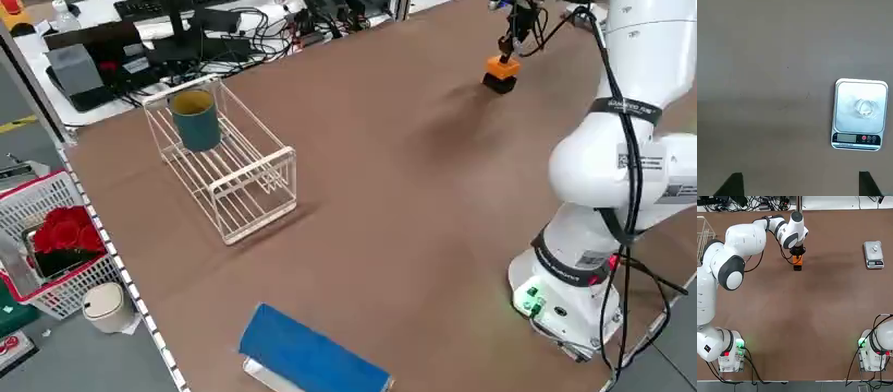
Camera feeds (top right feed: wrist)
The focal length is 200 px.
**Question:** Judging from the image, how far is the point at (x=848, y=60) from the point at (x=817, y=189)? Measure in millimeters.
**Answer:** 400 millimeters

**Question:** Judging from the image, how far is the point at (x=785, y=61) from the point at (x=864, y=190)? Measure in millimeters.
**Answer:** 485 millimeters

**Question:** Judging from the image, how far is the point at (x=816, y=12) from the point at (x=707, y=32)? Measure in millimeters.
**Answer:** 312 millimeters

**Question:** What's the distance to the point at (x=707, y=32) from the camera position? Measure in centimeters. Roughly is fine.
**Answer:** 58 centimeters

